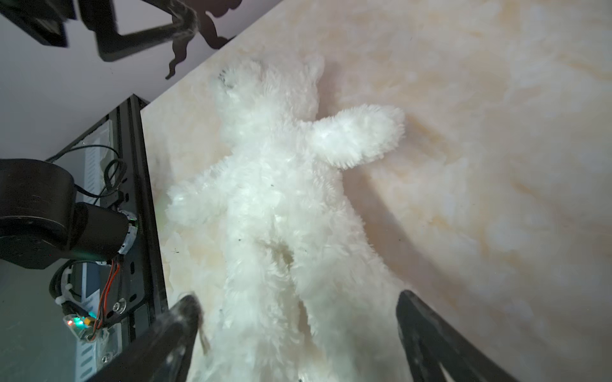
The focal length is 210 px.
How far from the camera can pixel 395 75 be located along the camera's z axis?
0.27m

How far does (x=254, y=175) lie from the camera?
0.18 metres

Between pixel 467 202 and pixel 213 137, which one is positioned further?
pixel 213 137

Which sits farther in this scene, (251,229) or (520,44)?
(520,44)

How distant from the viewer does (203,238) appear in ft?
0.88

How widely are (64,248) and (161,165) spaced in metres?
0.15

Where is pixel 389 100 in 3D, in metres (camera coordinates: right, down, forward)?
(0.110, -0.090, 0.256)

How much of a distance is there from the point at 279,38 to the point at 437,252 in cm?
37.8

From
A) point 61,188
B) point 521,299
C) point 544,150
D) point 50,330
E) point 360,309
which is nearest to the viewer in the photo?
point 360,309

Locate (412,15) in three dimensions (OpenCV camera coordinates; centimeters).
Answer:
(15.9, -21.4, 29.4)

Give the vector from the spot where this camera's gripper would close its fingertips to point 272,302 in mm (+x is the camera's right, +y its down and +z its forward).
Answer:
(-16, 27, 52)

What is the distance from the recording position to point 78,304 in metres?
0.29

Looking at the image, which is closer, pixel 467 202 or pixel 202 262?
pixel 467 202

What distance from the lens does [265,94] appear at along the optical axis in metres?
0.20

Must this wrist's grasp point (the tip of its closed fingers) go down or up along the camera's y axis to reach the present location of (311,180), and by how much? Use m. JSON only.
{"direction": "up", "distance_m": 0.051}

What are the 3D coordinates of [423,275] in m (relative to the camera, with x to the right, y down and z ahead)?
(0.108, 0.075, 0.182)

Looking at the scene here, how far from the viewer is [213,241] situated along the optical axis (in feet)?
0.86

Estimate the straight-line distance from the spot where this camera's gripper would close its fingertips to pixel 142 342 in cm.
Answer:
5.5

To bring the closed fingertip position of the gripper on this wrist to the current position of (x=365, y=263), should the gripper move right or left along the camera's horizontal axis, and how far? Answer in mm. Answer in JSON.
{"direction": "right", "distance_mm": 45}

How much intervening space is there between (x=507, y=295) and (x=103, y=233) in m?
0.41

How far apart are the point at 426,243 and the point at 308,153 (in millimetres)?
129

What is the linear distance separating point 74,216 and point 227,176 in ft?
0.67

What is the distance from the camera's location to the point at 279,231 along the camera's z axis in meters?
0.17

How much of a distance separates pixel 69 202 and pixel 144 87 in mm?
338

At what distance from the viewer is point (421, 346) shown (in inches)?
3.16

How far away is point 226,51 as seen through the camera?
1.351ft

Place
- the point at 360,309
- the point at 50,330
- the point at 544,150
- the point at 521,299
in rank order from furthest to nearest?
the point at 50,330 > the point at 544,150 > the point at 521,299 > the point at 360,309
